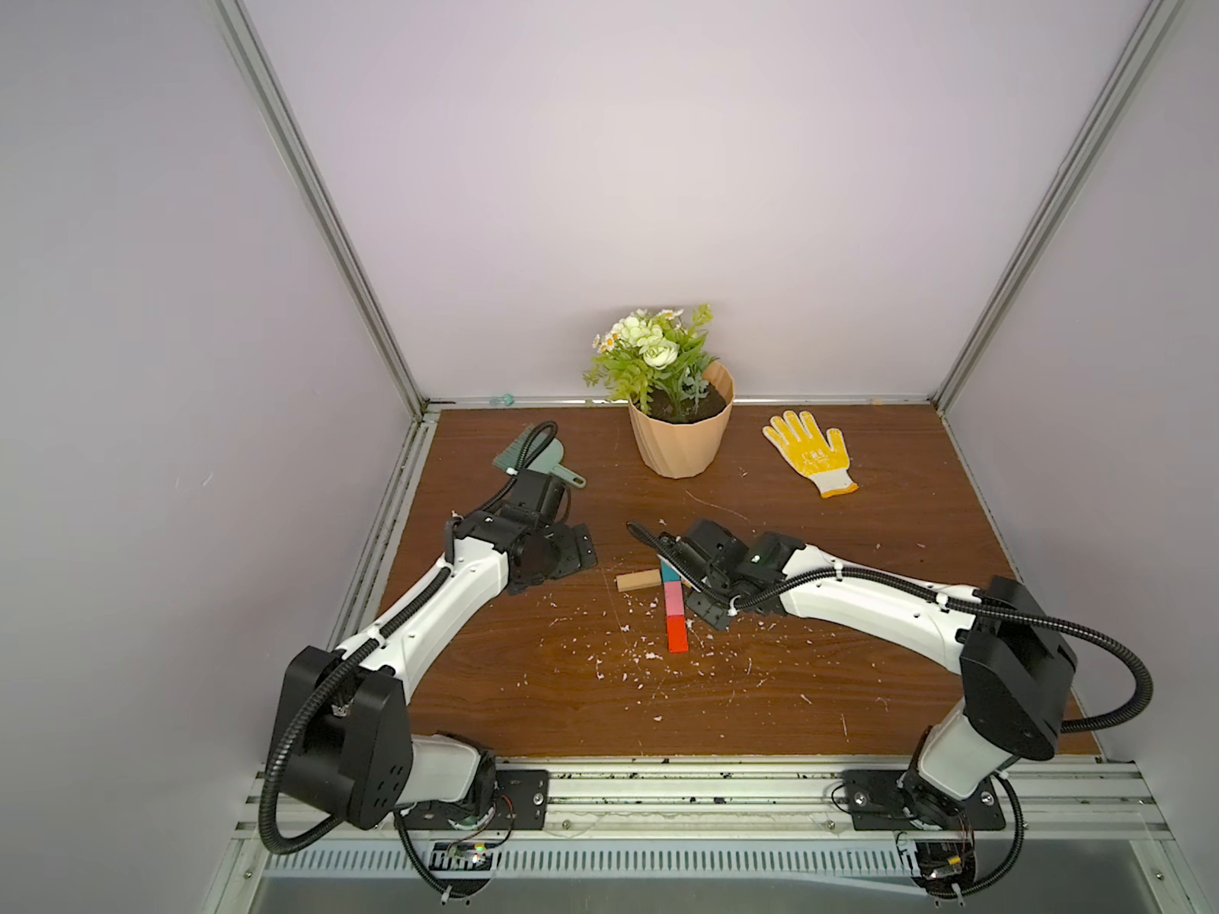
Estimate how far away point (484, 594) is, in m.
0.567
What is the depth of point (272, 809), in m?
0.369
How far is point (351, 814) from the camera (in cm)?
41.7
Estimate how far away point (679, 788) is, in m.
0.767
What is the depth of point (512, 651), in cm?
89.7
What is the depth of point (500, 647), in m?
0.900
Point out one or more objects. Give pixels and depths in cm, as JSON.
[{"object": "left natural wooden block", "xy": [624, 581], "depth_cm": 94.5}, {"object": "artificial green white plant", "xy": [666, 369], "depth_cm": 87.5}, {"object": "yellow work glove", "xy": [826, 461], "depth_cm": 112.2}]
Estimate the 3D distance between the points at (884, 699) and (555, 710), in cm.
49.6
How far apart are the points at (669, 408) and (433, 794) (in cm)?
70.5
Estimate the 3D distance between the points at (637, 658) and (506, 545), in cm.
38.9
